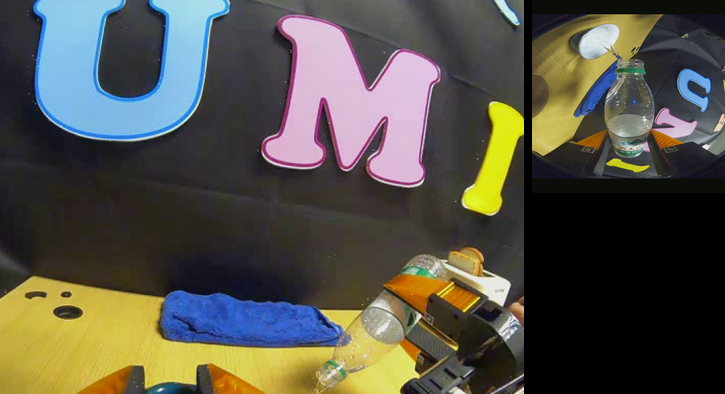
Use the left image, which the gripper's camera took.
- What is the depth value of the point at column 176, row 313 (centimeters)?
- roughly 50.8cm
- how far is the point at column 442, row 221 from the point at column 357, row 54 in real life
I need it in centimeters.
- roughly 43.5cm
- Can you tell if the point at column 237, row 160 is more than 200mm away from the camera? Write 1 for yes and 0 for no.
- 1
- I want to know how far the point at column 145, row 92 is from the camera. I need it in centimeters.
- roughly 47.1cm
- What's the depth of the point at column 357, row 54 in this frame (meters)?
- roughly 0.550m
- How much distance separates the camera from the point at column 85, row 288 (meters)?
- roughly 0.579m
